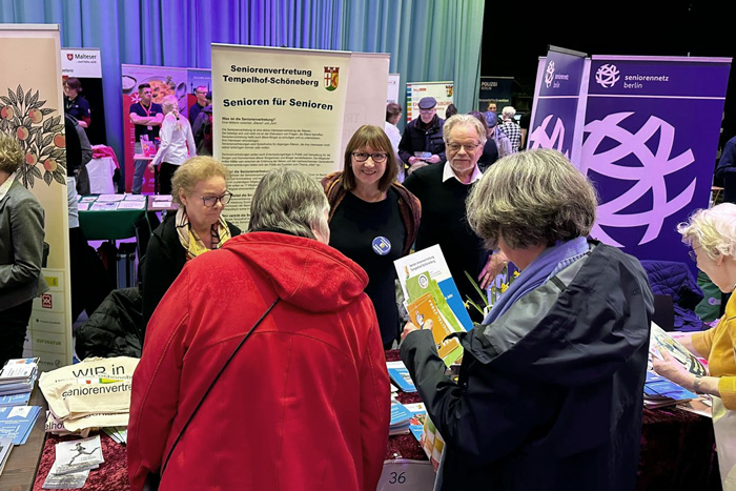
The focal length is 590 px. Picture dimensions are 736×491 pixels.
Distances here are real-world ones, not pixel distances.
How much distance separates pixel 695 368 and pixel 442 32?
26.6ft

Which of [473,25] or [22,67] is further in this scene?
[473,25]

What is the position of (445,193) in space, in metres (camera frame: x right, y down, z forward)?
(0.37, -0.25, 2.86)

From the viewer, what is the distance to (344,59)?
3.30m

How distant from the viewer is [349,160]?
2551 mm

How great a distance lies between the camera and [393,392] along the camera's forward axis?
1.98 metres

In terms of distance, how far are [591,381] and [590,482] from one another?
0.26 meters

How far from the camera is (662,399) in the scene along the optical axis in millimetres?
2014

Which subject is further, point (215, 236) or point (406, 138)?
point (406, 138)

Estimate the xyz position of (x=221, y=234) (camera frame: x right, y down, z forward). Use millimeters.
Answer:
(-589, -42, 2381)

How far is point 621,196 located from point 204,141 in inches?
224

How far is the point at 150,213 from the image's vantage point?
4.68 metres

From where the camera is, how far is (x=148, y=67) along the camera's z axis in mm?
7902

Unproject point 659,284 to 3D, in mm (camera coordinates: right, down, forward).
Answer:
(1754, 234, 3564)

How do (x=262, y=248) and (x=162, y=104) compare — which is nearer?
(x=262, y=248)

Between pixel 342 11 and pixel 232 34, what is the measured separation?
1.58 m

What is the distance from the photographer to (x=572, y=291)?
1098mm

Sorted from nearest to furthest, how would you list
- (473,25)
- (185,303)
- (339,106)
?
1. (185,303)
2. (339,106)
3. (473,25)

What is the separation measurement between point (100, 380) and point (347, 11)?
7.74 m

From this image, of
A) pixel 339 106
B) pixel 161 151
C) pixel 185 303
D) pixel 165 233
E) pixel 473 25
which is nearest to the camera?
pixel 185 303

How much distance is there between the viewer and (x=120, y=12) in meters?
7.80

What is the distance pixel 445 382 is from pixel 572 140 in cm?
313

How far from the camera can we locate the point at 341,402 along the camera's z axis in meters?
1.27
